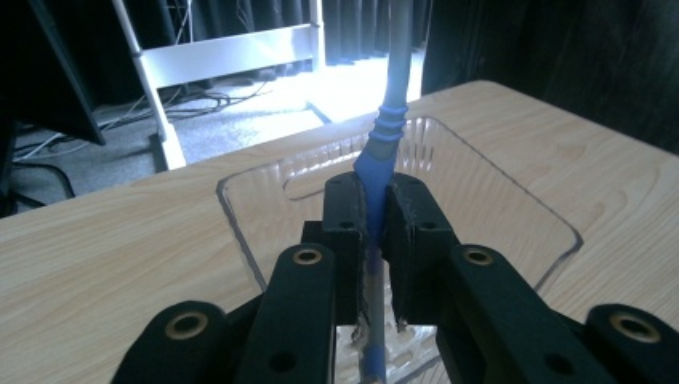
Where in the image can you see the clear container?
(241,232)

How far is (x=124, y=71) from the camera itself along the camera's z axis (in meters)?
1.757

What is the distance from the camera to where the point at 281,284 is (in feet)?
0.209

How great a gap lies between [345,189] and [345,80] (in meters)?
2.145

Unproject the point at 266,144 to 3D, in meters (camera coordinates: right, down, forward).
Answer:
(-0.079, -0.052, 0.378)

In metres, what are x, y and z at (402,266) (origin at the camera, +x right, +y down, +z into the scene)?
(0.015, 0.018, 0.083)

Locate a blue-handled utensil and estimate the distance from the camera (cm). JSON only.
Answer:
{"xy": [383, 144], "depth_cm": 9.8}

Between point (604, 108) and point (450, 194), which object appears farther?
point (604, 108)

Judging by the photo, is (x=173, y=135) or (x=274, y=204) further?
(x=173, y=135)

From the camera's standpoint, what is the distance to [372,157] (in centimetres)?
9.9

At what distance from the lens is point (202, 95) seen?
1938 mm

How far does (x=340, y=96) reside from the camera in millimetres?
1938

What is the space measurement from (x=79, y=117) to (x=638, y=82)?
6.036 ft

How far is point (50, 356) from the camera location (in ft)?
0.655

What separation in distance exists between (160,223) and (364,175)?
0.794 ft

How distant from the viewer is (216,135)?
161.6cm

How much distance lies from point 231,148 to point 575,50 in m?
1.344

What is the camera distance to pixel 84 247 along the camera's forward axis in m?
0.265

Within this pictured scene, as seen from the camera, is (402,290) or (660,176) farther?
(660,176)
